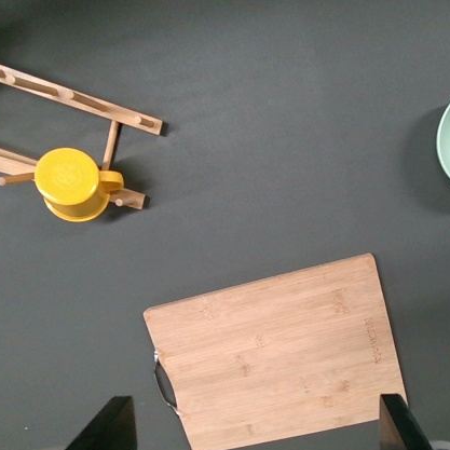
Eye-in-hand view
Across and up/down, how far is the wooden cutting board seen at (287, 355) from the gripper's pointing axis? 0.013 meters right, then 0.104 meters down.
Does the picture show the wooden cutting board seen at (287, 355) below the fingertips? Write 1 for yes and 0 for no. 0.
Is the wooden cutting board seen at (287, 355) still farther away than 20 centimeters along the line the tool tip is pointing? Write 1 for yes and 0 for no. 1
